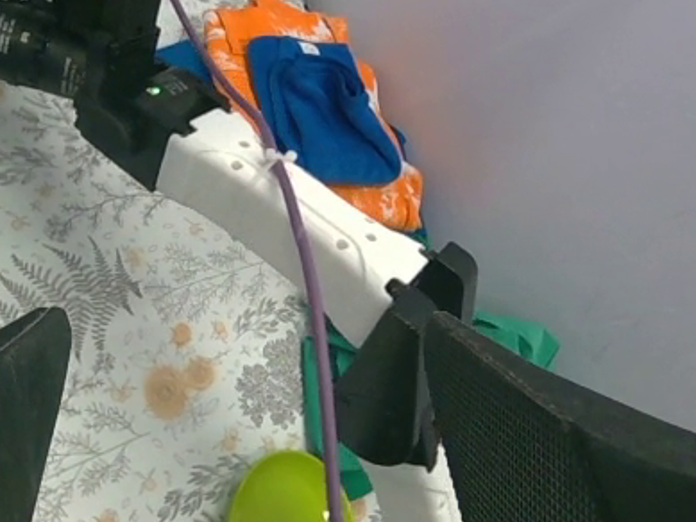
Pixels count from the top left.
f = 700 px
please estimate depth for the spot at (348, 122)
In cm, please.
74.3 centimetres

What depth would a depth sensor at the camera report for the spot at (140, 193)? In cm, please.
63.5 centimetres

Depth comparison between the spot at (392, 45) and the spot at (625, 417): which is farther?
the spot at (392, 45)

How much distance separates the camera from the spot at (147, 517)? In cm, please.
54.5 centimetres

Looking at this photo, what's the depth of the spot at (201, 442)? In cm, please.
60.4 centimetres

